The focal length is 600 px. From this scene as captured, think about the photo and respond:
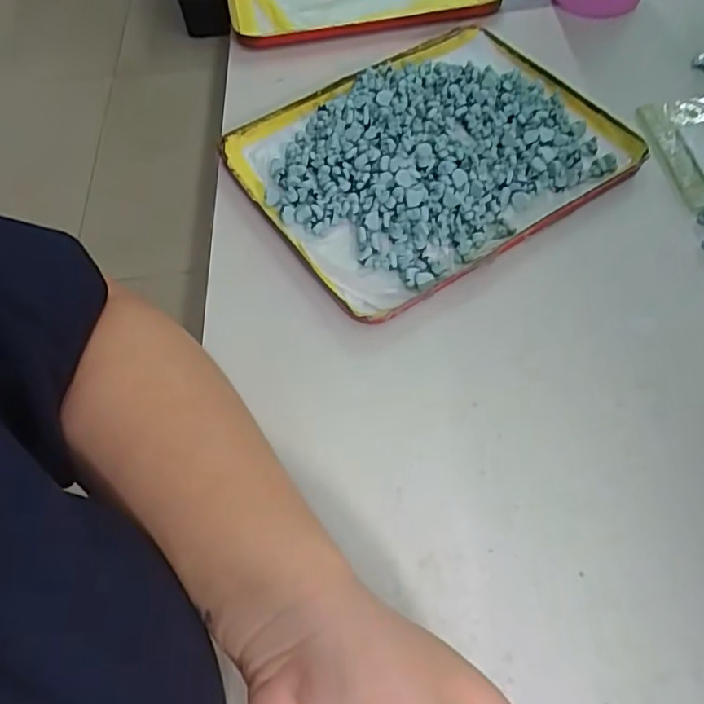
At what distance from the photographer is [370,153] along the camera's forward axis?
1.354ft

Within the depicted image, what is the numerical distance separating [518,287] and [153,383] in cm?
22.3

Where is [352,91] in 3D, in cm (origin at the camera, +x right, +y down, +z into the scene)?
(0.0, -20.0, 45.9)

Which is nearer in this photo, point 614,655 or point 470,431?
point 614,655

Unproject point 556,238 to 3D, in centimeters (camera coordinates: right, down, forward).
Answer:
(13.3, -7.4, 38.8)

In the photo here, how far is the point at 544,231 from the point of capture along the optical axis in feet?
1.274

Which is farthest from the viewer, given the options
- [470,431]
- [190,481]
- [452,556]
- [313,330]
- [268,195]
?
[268,195]

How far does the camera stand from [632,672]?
0.861 feet

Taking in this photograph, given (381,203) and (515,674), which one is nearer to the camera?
(515,674)

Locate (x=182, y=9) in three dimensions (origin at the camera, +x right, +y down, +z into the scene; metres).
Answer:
(-0.658, -1.334, 2.319)

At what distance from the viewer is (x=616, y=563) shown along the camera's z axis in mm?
288

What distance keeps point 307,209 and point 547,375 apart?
18.6cm

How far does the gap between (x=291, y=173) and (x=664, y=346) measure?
0.863ft

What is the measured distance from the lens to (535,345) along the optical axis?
35.2cm

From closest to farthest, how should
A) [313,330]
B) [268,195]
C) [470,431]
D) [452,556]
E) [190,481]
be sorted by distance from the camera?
[190,481] < [452,556] < [470,431] < [313,330] < [268,195]

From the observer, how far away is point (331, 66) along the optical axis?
53.0 centimetres

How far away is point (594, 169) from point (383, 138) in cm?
15.0

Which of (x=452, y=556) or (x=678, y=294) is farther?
(x=678, y=294)

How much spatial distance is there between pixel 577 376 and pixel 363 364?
12.4cm

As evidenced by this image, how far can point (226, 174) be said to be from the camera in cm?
42.8

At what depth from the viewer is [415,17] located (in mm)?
528

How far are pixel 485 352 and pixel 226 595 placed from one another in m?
0.198

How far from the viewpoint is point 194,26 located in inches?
91.68
